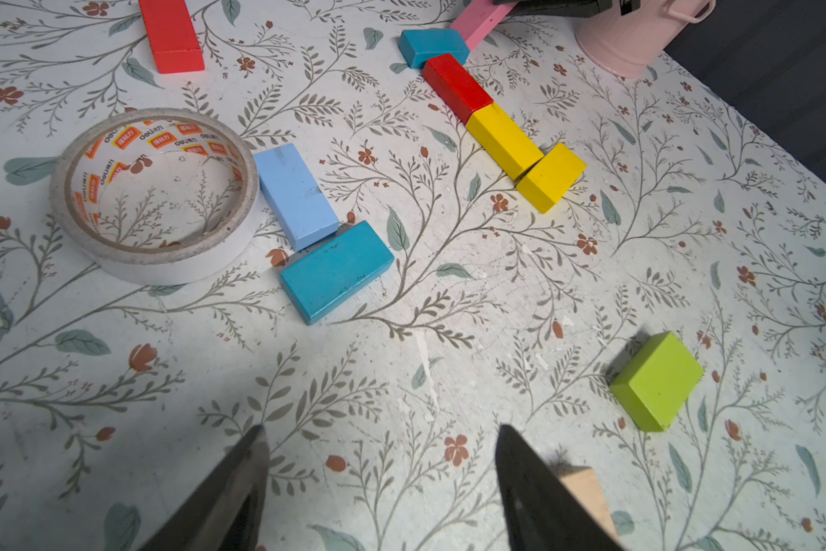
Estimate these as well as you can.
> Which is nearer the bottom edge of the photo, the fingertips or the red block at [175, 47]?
The fingertips are nearer the bottom of the photo than the red block at [175, 47].
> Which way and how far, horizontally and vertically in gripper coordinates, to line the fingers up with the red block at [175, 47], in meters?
Go 0.136 m left and 0.103 m up.
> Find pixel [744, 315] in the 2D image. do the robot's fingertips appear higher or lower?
The robot's fingertips are lower in the 2D image.
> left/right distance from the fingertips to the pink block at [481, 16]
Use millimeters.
Estimate: 90 mm right.
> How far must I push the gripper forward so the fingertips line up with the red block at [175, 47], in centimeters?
Roughly 19.2 cm.
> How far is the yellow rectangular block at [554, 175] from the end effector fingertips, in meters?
roughly 0.240 m
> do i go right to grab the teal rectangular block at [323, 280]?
No
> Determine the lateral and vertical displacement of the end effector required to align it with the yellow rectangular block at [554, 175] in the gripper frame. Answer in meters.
It's 0.136 m right and 0.022 m up.
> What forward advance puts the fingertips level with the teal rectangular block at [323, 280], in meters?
Roughly 0.091 m ahead of the tips.
